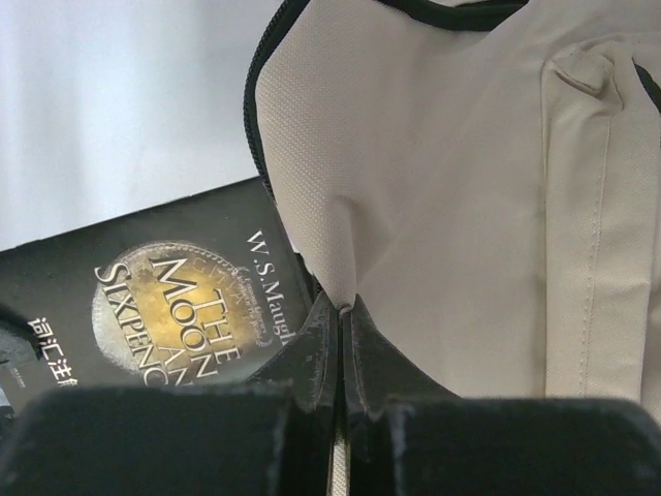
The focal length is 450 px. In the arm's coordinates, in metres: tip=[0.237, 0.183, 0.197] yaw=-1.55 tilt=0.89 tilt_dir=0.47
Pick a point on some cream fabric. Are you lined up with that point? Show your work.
Cream fabric: pixel (540, 219)
Going straight down, the gripper lands at: (442, 254)
Error right in the image ~ 0.050 m
Error up in the image ~ 0.021 m
Image right, in the arm's axes = (cos(yaw), sin(yaw)) = (cos(-1.55), sin(-1.55)) = (0.021, -1.000)
Image up, in the arm's axes = (-sin(yaw), cos(yaw)) = (1.000, 0.021)
Move = error right * image right + error up * image up = 0.050 * (0.021, -1.000) + 0.021 * (1.000, 0.021) = (0.022, -0.050) m
New position = tip + move = (0.237, 0.183) + (0.022, -0.050) = (0.259, 0.133) m
Distance to move = sqrt(0.022**2 + (-0.050)**2) = 0.055 m
Lined up (within 0.02 m)? 0.055 >= 0.02, so no
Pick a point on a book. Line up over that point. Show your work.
Book: pixel (160, 299)
Going straight down, the gripper lands at: (442, 254)
Error right in the image ~ -0.093 m
Error up in the image ~ -0.011 m
Image right, in the arm's axes = (cos(yaw), sin(yaw)) = (cos(-1.55), sin(-1.55)) = (0.021, -1.000)
Image up, in the arm's axes = (-sin(yaw), cos(yaw)) = (1.000, 0.021)
Move = error right * image right + error up * image up = -0.093 * (0.021, -1.000) + (-0.011) * (1.000, 0.021) = (-0.013, 0.093) m
New position = tip + move = (0.237, 0.183) + (-0.013, 0.093) = (0.224, 0.276) m
Distance to move = sqrt((-0.013)**2 + 0.093**2) = 0.094 m
Lined up already (within 0.02 m)? 0.094 >= 0.02, so no
